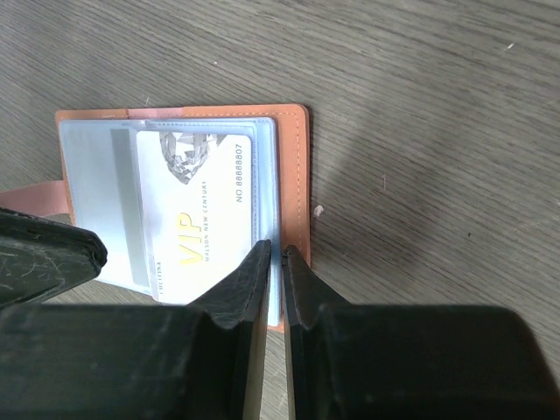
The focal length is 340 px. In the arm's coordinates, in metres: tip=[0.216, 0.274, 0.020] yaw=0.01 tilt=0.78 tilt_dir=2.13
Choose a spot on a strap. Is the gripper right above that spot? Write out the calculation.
Strap: pixel (44, 199)
Spot straight below the gripper: (274, 250)
Offset right in the picture ≈ -0.144 m
Offset up in the picture ≈ 0.011 m
Picture right, in the arm's axes = (cos(yaw), sin(yaw)) = (cos(0.01), sin(0.01)) = (1.000, 0.010)
Picture up, in the arm's axes = (-sin(yaw), cos(yaw)) = (-0.010, 1.000)
Move = offset right × picture right + offset up × picture up = -0.144 × (1.000, 0.010) + 0.011 × (-0.010, 1.000) = (-0.144, 0.010) m
Target = tip + move = (0.216, 0.274) + (-0.144, 0.010) = (0.072, 0.284) m
Length of the move = √((-0.144)² + 0.010²) = 0.144 m
Lined up (within 0.02 m)? 0.144 ≥ 0.02, so no
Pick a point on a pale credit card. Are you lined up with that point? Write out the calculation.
Pale credit card: pixel (195, 175)
Spot straight below the gripper: (274, 250)
Offset right in the picture ≈ -0.037 m
Offset up in the picture ≈ 0.031 m
Picture right, in the arm's axes = (cos(yaw), sin(yaw)) = (cos(0.01), sin(0.01)) = (1.000, 0.010)
Picture up, in the arm's axes = (-sin(yaw), cos(yaw)) = (-0.010, 1.000)
Move = offset right × picture right + offset up × picture up = -0.037 × (1.000, 0.010) + 0.031 × (-0.010, 1.000) = (-0.037, 0.031) m
Target = tip + move = (0.216, 0.274) + (-0.037, 0.031) = (0.179, 0.305) m
Length of the move = √((-0.037)² + 0.031²) = 0.048 m
Lined up (within 0.02 m)? 0.048 ≥ 0.02, so no
